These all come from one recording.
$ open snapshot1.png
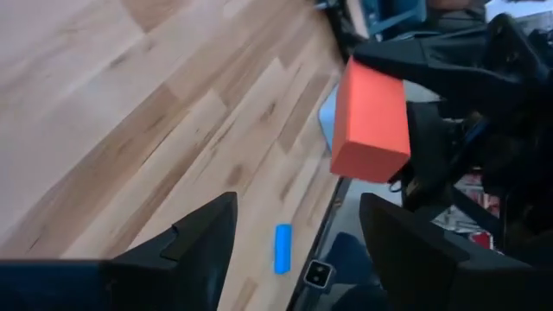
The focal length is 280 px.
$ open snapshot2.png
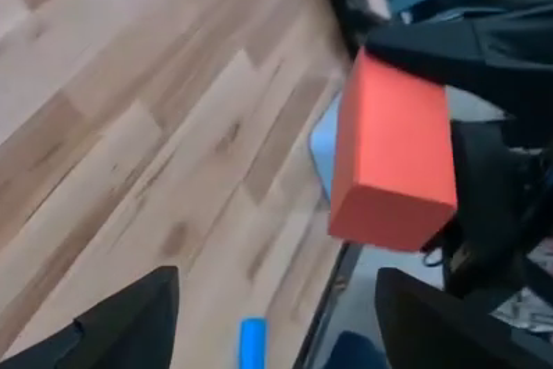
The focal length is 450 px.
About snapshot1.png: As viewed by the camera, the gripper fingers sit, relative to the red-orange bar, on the left.
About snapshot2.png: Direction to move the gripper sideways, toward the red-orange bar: right.
